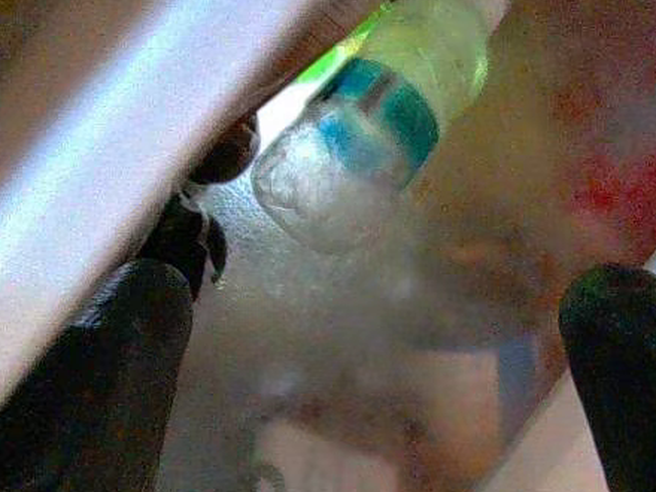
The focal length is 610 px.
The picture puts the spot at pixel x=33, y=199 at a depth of 5.0 centimeters.
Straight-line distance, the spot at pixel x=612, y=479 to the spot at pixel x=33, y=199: 8.2 centimeters.
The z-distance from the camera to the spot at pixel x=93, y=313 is 7.6 centimeters.
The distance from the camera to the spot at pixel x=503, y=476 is 16.7 centimeters.
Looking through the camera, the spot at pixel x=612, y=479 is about 8.4 centimeters away.
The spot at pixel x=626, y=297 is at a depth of 8.5 centimeters.
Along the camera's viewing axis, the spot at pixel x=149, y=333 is 7.9 centimeters out.
